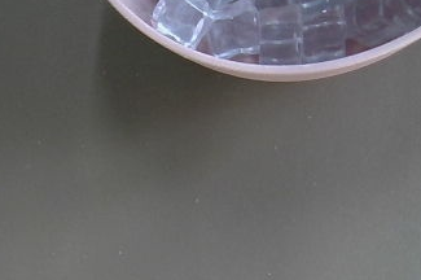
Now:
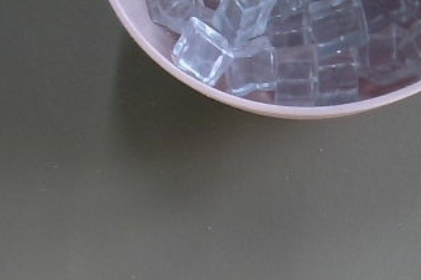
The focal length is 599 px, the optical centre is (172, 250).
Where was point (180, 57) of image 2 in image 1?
[159, 21]
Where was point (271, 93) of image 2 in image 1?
[255, 57]
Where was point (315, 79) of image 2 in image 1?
[299, 40]
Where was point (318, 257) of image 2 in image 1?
[309, 227]
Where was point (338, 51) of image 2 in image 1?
[324, 10]
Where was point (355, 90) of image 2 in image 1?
[342, 51]
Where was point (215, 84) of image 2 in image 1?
[196, 48]
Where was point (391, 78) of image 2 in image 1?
[379, 36]
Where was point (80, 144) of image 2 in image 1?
[64, 118]
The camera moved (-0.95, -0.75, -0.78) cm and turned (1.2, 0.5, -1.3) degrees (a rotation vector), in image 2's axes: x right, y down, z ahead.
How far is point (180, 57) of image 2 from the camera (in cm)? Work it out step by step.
Match in image 1: (159, 21)
Lens distortion: small
Without the rotation = (159, 21) rotated by (-1.2, -0.5, 1.3) degrees = (159, 35)
Disparity in y = 35 - 57 = -22 px
Pixels from centre = 35 - 250 = -215 px
Depth = (focal length · move down - pixels from centre · move ahead) / disparity = (599 · (-0.75) - (-215) · (-0.78)) / (-22) = (-449.25 - 167.7) / (-22) = -616.95 / (-22) = 28.0 cm
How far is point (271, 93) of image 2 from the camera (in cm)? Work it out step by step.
Match in image 1: (255, 57)
Lens distortion: small
Without the rotation = (255, 57) rotated by (-1.2, -0.5, 1.3) degrees = (253, 73)
Disparity in y = 73 - 93 = -20 px
Pixels from centre = 73 - 250 = -177 px
Depth = (focal length · move down - pixels from centre · move ahead) / disparity = (599 · (-0.75) - (-177) · (-0.78)) / (-20) = (-449.25 - 138.06) / (-20) = -587.31 / (-20) = 29.4 cm
